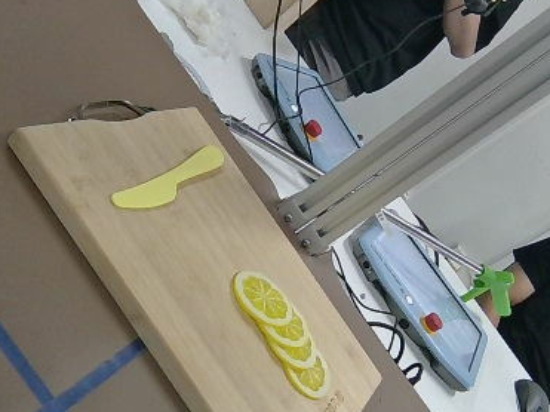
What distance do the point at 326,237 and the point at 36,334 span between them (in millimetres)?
353

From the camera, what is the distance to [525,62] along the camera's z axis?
601 millimetres

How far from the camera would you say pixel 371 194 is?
67.6cm

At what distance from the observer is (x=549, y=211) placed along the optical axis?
97.07 inches

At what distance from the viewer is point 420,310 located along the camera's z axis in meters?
1.061

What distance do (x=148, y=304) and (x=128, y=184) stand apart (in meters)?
0.107

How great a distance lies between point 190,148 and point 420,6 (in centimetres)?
105.9

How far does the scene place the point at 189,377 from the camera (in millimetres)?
467

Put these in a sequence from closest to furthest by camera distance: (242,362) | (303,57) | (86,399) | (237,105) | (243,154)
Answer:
1. (86,399)
2. (242,362)
3. (243,154)
4. (237,105)
5. (303,57)

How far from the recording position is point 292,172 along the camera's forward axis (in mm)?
1039

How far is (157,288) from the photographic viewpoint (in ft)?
1.623

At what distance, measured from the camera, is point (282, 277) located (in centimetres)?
62.9

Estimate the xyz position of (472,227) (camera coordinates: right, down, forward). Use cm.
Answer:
(75.3, 8.2, 258.8)

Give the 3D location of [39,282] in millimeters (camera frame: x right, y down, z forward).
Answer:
(-150, 49, 441)

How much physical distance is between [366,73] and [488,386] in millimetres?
788

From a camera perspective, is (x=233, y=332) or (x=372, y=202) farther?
(x=372, y=202)

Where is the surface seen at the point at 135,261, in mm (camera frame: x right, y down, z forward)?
(-99, 40, 493)

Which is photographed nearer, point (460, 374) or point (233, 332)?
point (233, 332)

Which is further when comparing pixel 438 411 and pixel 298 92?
pixel 298 92

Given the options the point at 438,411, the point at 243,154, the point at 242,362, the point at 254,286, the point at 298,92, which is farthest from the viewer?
the point at 298,92

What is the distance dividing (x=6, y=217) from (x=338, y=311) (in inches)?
14.01

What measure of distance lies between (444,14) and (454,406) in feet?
2.964

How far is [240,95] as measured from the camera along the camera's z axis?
42.73 inches
